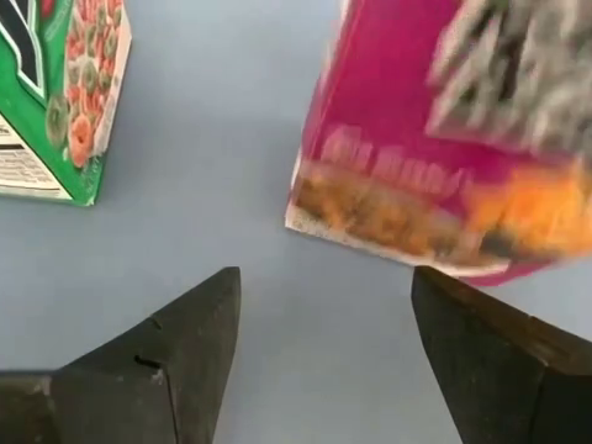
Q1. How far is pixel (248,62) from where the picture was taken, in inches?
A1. Its depth is about 6 inches.

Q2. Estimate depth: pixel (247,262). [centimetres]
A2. Roughly 13 centimetres from the viewpoint.

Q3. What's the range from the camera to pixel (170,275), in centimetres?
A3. Roughly 12 centimetres.

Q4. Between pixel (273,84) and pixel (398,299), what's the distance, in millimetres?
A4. Around 91 millimetres.

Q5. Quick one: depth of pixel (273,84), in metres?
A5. That's 0.15 metres.

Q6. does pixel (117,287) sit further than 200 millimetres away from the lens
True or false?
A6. false

